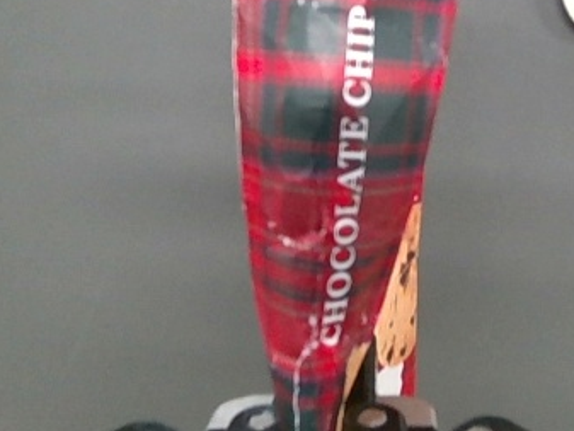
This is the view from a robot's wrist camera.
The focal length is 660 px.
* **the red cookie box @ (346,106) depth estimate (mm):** 84
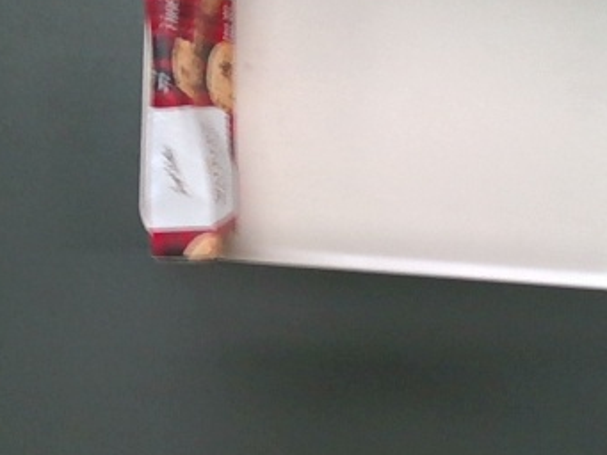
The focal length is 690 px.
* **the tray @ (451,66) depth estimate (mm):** 483
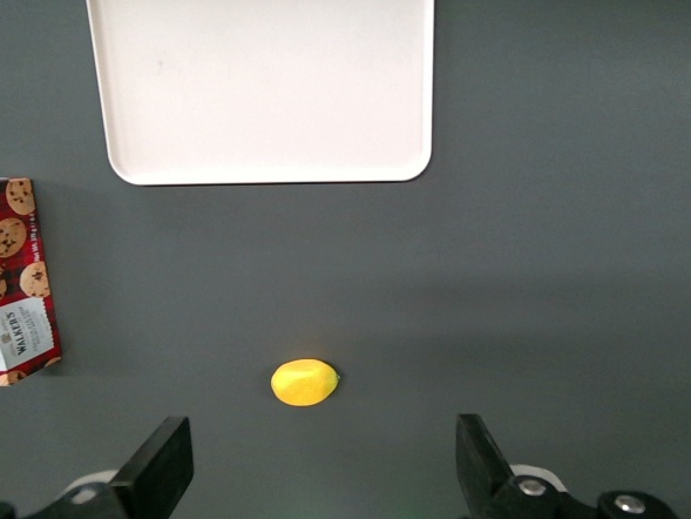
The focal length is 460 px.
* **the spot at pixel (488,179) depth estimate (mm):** 532
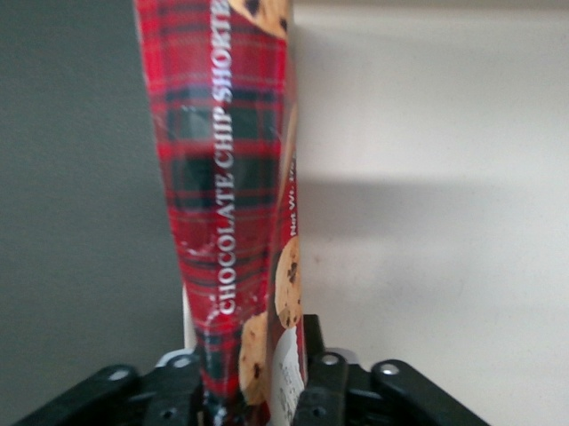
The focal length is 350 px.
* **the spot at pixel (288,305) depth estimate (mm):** 150
